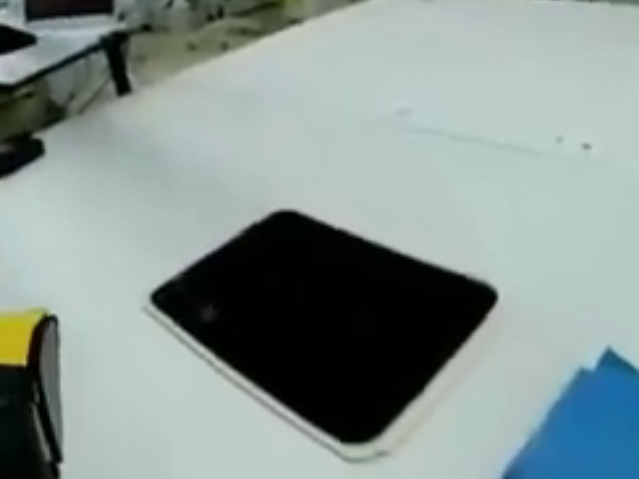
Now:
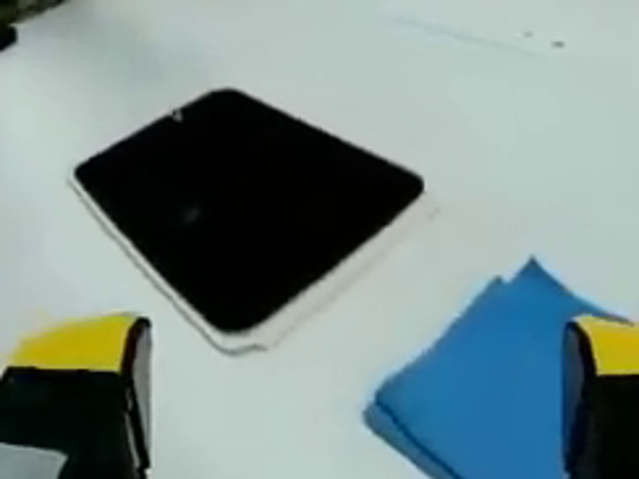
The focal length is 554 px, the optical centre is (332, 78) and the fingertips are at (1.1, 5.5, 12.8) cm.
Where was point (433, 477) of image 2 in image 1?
out of view
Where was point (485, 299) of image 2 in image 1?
[575, 387]
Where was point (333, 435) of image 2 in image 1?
out of view
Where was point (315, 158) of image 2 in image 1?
[391, 276]
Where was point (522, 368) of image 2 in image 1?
[619, 436]
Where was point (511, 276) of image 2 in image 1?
[593, 365]
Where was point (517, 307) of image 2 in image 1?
[603, 390]
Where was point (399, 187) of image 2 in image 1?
[477, 298]
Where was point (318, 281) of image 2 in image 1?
[424, 390]
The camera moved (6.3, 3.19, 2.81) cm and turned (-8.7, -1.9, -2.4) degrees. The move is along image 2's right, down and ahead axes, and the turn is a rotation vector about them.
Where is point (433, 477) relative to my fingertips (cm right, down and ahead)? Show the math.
Match in image 1: out of view, so can't triangulate
Depth by eye ≈ 17.3 cm
Right of the camera ≈ 4.0 cm
Down from the camera ≈ 15.6 cm
Offset = (right, down, depth) − fingertips = (4.0, 15.6, 17.3) − (1.1, 5.5, 12.8) = (2.9, 10.1, 4.5) cm
Between the fingers? no
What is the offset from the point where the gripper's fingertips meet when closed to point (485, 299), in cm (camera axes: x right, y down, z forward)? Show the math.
Match in image 1: (575, 387)
Lens distortion: too large to triangulate
Depth by eye ≈ 23.3 cm
Right of the camera ≈ 7.0 cm
Down from the camera ≈ 10.1 cm
Offset = (right, down, depth) − fingertips = (7.0, 10.1, 23.3) − (1.1, 5.5, 12.8) = (5.9, 4.6, 10.5) cm
Between the fingers? no
